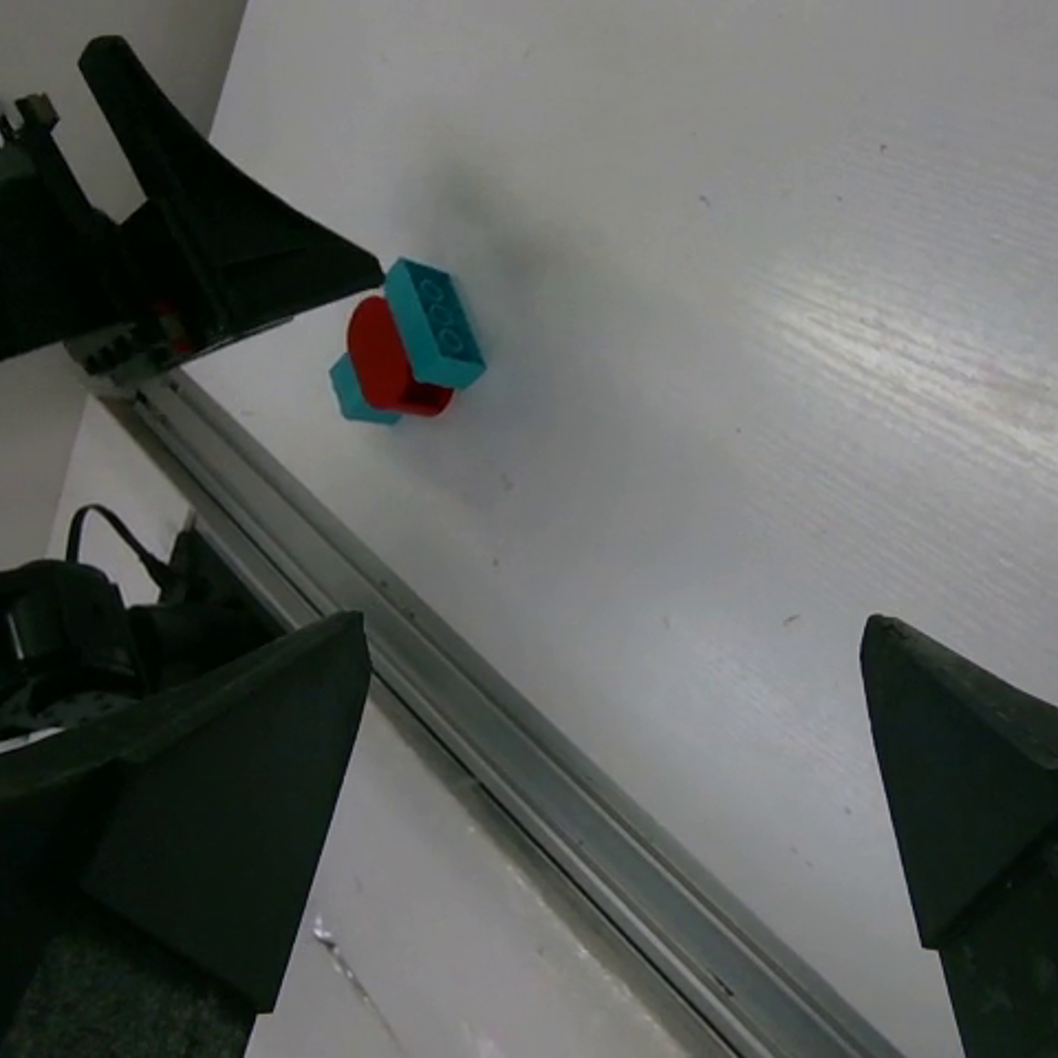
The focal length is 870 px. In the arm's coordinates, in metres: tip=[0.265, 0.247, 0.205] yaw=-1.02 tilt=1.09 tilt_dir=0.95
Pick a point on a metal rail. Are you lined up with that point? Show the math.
Metal rail: pixel (750, 992)
Where the gripper would land if it went straight down: (953, 616)
Gap right in the picture ~ -0.086 m
Gap up in the picture ~ -0.151 m
Picture right, in the arm's axes = (cos(yaw), sin(yaw)) = (cos(-1.02), sin(-1.02)) = (0.523, -0.852)
Picture up, in the arm's axes = (-sin(yaw), cos(yaw)) = (0.852, 0.523)
Move = gap right * picture right + gap up * picture up = -0.086 * (0.523, -0.852) + (-0.151) * (0.852, 0.523) = (-0.174, -0.006) m
Goal = tip + move = (0.265, 0.247) + (-0.174, -0.006) = (0.091, 0.241) m
Length of the move = sqrt((-0.174)**2 + (-0.006)**2) = 0.174 m
Lined up (within 0.02 m)? 0.174 >= 0.02, so no
